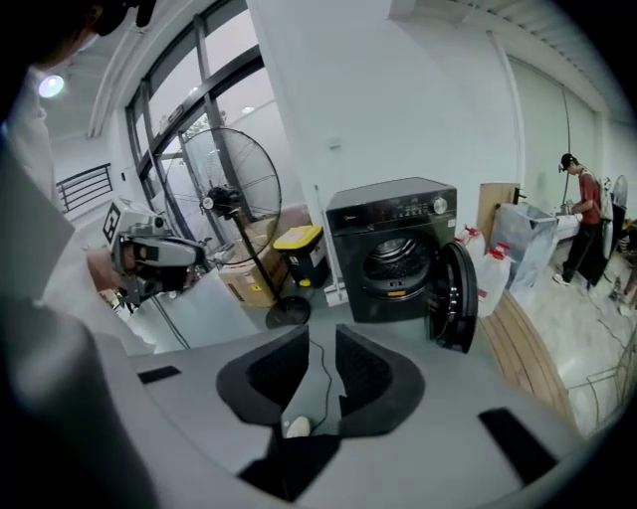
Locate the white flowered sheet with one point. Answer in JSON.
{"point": null}
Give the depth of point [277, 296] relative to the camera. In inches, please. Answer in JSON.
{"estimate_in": 45}
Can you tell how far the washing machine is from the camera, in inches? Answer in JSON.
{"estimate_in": 31}
